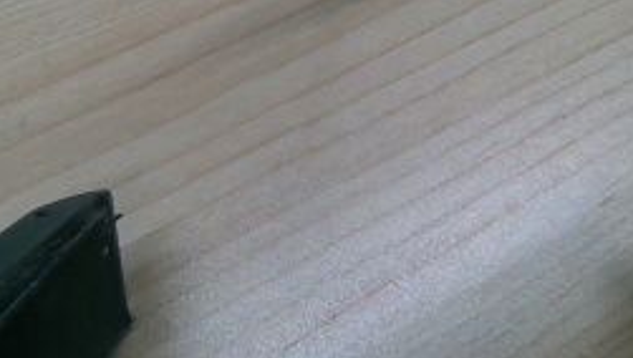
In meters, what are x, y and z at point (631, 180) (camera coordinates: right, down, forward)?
(0.062, 0.000, 0.106)

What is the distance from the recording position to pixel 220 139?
0.372 ft

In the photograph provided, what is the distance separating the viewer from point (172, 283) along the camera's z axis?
0.331 ft

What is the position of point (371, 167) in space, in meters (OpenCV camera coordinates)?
(0.011, -0.002, 0.109)

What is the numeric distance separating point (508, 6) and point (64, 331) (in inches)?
4.41

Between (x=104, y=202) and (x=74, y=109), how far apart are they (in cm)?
4.6

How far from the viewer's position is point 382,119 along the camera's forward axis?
0.374 feet

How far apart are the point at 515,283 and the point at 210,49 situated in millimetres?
81

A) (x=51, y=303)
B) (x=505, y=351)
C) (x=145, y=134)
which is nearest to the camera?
(x=51, y=303)

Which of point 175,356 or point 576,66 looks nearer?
point 175,356

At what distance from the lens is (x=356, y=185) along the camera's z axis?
0.108m

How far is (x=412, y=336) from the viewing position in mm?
95

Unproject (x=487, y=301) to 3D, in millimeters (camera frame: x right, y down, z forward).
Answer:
(31, 22, 97)

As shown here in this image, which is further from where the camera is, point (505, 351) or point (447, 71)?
point (447, 71)

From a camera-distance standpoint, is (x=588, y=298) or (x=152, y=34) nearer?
(x=588, y=298)

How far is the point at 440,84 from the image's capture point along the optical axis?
117 mm

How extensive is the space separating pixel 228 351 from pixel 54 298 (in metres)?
0.035

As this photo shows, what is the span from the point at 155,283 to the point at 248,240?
0.061ft

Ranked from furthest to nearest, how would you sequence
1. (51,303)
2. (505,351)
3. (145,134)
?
(145,134)
(505,351)
(51,303)

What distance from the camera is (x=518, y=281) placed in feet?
0.322

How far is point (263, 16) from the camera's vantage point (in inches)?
5.01

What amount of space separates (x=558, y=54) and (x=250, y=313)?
0.086m

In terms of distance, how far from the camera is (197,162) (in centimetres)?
11.1
